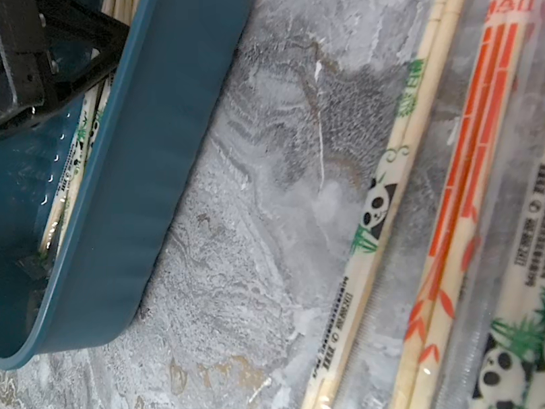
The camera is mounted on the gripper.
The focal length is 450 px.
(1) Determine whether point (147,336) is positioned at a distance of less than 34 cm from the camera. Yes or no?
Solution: yes
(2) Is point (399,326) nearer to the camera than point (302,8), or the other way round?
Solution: point (399,326)
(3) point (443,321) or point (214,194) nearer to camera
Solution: point (443,321)
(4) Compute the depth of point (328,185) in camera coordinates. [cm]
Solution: 18.6
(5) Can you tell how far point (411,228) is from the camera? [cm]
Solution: 16.6
